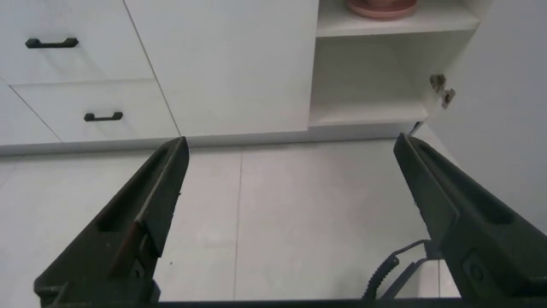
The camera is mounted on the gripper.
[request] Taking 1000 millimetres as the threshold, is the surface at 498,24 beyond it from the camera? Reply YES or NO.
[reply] NO
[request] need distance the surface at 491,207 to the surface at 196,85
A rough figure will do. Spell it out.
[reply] Seven hundred twenty-two millimetres
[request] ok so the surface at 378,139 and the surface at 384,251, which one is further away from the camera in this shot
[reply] The surface at 378,139
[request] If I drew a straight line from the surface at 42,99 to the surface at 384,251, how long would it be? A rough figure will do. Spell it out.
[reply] One thousand four millimetres
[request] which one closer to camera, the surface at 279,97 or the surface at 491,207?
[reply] The surface at 491,207
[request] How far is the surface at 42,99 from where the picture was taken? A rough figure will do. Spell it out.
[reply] Seven hundred forty-three millimetres
